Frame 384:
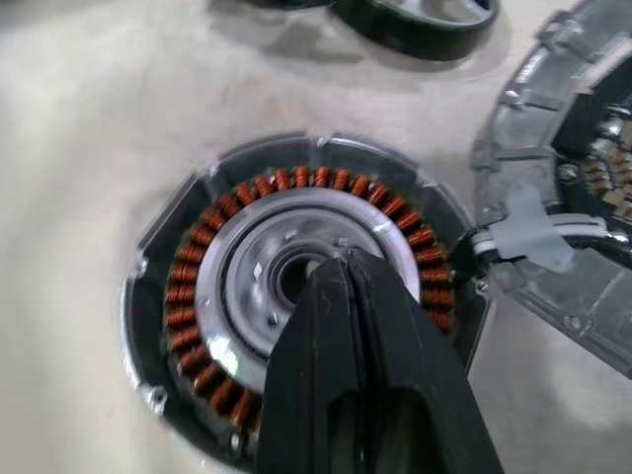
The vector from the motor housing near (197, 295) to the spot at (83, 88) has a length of 11.6 centimetres.
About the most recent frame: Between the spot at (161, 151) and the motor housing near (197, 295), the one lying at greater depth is the spot at (161, 151).
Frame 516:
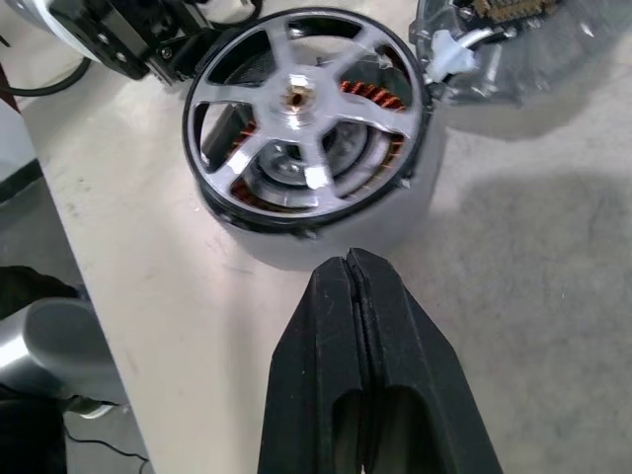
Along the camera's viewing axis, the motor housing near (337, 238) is 12.6 centimetres out.
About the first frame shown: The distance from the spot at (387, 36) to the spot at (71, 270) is 14.7 centimetres.
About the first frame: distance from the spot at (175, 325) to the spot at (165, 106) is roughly 9.8 centimetres
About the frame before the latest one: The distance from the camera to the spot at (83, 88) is 15.9 centimetres.
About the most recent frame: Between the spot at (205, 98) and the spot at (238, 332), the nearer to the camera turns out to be the spot at (205, 98).
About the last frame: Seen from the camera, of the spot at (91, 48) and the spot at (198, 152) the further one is the spot at (91, 48).
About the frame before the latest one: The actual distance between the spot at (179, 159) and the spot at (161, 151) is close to 0.8 centimetres.
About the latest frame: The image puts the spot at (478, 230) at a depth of 14.8 centimetres.
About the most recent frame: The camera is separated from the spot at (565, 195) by 14.3 centimetres.
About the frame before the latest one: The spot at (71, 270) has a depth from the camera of 12.5 centimetres.
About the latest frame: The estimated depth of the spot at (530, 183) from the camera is 14.8 centimetres.
